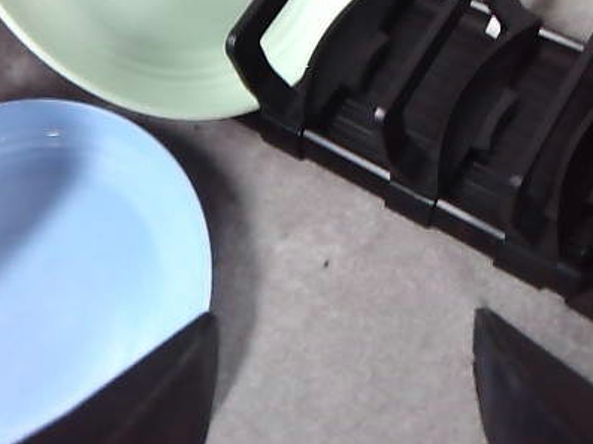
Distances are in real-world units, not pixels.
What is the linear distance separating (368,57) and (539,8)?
96 millimetres

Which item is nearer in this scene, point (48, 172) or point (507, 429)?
point (507, 429)

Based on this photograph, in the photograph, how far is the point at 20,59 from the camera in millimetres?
386

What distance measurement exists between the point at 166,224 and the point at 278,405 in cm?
9.6

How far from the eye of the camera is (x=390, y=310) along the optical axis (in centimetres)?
30.4

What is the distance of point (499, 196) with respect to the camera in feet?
0.983

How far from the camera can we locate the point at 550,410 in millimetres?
84

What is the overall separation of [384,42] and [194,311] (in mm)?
162

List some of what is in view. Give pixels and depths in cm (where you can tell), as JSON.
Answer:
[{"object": "blue plate", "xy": [17, 278], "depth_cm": 33.1}, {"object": "rack", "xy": [511, 145]}]

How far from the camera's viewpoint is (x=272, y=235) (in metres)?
0.326

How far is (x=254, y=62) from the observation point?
290 mm

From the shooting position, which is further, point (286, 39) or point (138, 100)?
point (286, 39)

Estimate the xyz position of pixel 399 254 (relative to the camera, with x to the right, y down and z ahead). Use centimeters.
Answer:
(4.8, 1.5, 31.1)

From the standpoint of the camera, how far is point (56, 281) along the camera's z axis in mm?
328

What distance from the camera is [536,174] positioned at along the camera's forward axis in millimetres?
289

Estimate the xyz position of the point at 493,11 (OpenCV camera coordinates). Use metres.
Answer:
(0.092, -0.098, 0.304)

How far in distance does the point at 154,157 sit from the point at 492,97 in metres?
0.161
